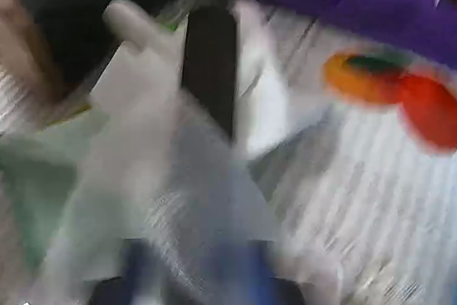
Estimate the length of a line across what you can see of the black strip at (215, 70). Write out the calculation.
Real size: about 2.0 cm
Opposite edges: (182, 69), (237, 72)
Size in the image = sqrt((237 - 182)^2 + (72 - 69)^2) = 55 px
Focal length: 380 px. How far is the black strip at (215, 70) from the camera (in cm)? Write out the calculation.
Depth = focal length * real size / size in the image = 380 * 2.0 / 55 = 13.8 cm
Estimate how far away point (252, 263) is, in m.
0.10
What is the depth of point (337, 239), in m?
0.14
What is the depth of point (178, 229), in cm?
11.7
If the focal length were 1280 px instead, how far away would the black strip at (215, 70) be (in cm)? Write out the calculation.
Depth = focal length * real size / size in the image = 1280 * 2.0 / 55 = 46.5 cm
